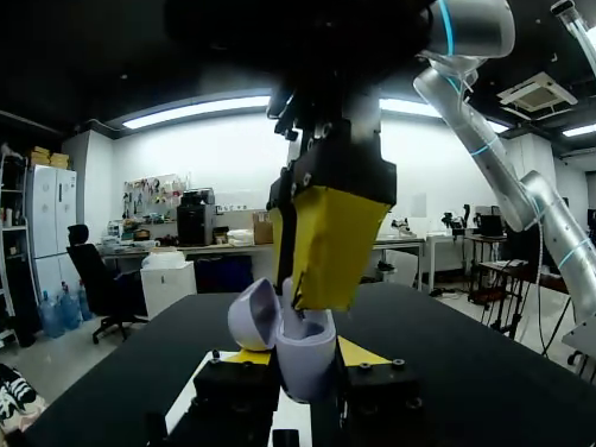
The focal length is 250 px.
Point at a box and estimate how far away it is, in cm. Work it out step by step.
Pixel: (262, 225)
Edges: (261, 211), (264, 243)
Size in pixels = √((264 - 261)² + (243 - 211)²) = 32 px
True size ≈ 32.7 cm
Distance = focal length × true size / size in pixels = 250 × 32.7 / 32 = 255.5 cm
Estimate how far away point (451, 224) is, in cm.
279.0
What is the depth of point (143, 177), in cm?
294.1
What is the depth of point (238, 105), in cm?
265.1
